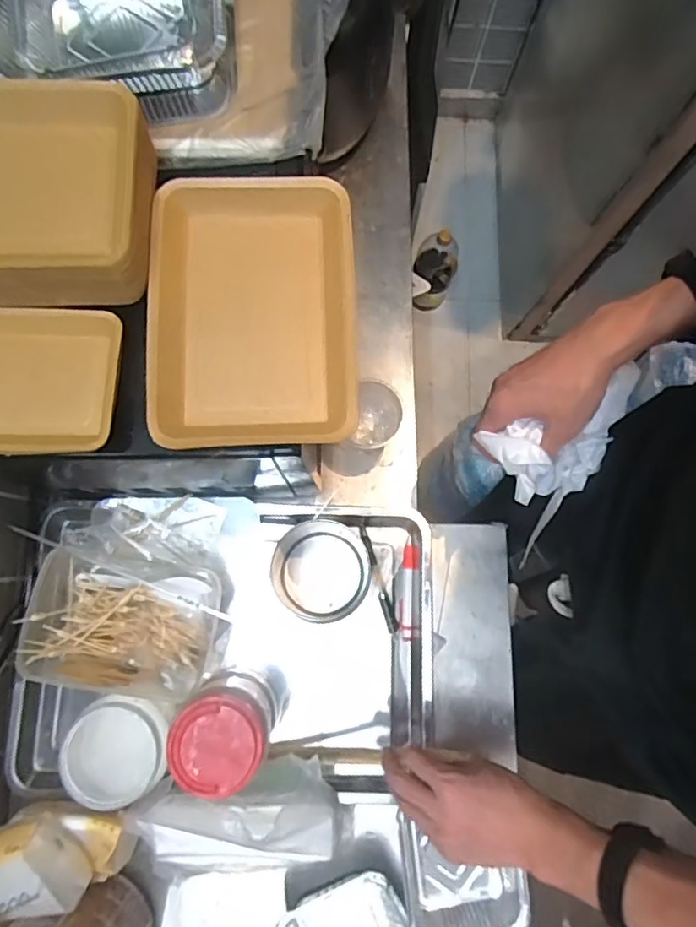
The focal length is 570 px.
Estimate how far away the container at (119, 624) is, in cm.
65.7
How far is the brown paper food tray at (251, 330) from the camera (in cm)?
51.0
